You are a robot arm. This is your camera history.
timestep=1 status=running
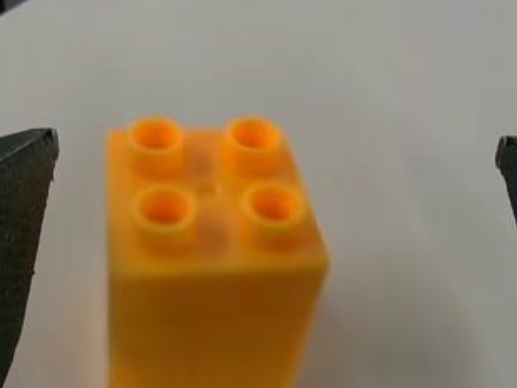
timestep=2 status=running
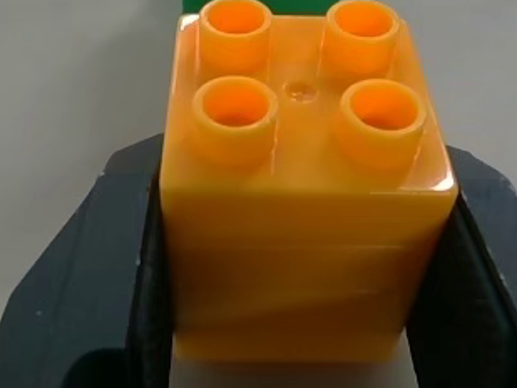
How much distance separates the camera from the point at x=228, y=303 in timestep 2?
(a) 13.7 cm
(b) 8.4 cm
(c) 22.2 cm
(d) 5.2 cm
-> (b) 8.4 cm
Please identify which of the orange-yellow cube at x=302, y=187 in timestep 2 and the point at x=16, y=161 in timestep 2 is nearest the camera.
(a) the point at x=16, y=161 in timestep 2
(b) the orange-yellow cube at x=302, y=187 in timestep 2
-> (b) the orange-yellow cube at x=302, y=187 in timestep 2
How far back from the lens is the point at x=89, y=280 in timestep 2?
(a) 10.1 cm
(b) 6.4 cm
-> (b) 6.4 cm
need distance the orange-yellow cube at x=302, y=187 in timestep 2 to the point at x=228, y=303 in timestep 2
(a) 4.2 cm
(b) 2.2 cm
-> (b) 2.2 cm
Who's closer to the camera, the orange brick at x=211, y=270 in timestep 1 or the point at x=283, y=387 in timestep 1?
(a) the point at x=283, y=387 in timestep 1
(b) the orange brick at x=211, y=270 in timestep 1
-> (b) the orange brick at x=211, y=270 in timestep 1
